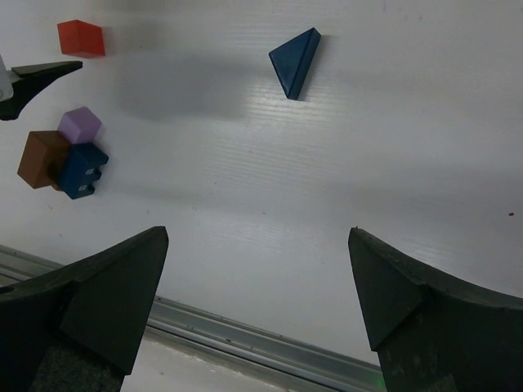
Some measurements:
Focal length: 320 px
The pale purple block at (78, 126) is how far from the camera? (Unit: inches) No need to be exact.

14 in

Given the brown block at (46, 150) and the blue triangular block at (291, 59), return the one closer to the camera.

the blue triangular block

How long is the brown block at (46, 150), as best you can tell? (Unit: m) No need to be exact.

0.07 m

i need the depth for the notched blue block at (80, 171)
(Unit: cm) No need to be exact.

36 cm

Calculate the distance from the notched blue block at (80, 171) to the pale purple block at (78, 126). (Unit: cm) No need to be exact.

5 cm

